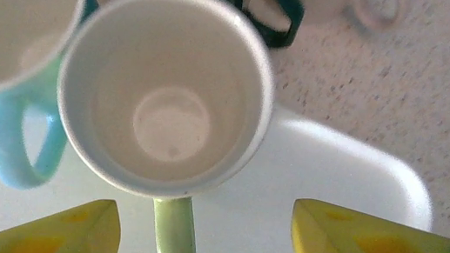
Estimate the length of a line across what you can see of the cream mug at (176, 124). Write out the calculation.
Real size ≈ 7.7 cm
Endpoints: (99, 176), (270, 62)
Size in the image = √((270 − 99)² + (176 − 62)²) = 206 px
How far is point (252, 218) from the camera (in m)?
0.22
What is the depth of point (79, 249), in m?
0.07
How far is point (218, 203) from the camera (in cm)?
21.8
